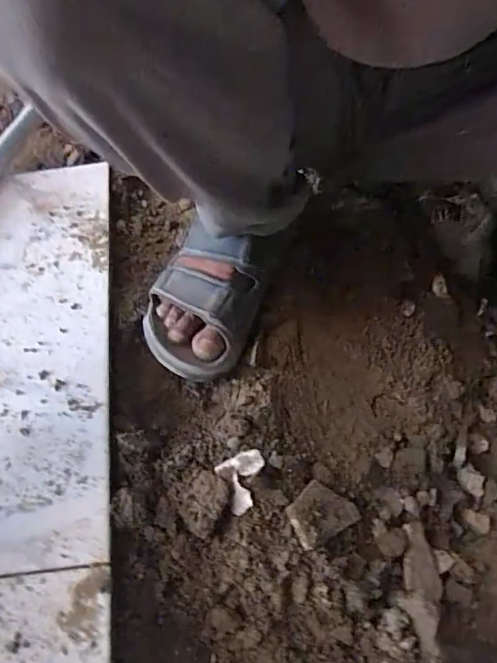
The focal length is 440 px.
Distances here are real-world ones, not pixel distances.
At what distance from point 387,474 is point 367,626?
0.464 feet

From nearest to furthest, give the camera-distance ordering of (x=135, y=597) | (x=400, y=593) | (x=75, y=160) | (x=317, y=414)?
(x=135, y=597)
(x=400, y=593)
(x=317, y=414)
(x=75, y=160)

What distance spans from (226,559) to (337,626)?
0.106m

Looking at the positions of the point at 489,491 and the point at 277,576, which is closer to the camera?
the point at 277,576

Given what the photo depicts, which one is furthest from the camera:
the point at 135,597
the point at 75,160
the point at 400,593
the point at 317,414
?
the point at 75,160

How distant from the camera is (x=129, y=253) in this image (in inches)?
20.80

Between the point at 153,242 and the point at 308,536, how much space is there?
37.9 centimetres

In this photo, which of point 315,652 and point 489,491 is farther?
point 489,491

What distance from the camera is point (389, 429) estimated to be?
1.517 ft

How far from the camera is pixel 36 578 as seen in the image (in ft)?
0.943

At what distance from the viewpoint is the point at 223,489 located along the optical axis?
1.103ft

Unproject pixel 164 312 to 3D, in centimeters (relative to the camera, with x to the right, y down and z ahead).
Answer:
(-8.8, -1.6, 44.9)

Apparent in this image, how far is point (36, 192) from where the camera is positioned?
21.87 inches

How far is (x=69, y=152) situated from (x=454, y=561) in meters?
0.704

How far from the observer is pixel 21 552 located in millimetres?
298

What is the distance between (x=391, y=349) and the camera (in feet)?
1.667

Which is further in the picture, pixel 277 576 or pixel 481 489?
pixel 481 489

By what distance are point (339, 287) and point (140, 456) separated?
12.22 inches

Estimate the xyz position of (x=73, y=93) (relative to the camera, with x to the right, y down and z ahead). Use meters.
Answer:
(-0.071, -0.093, 0.183)

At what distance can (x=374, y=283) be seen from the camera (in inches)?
21.75

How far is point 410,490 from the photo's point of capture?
1.421 feet

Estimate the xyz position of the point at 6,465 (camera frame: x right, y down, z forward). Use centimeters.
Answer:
(-20.6, 11.4, 33.9)

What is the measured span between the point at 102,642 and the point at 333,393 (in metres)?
0.306
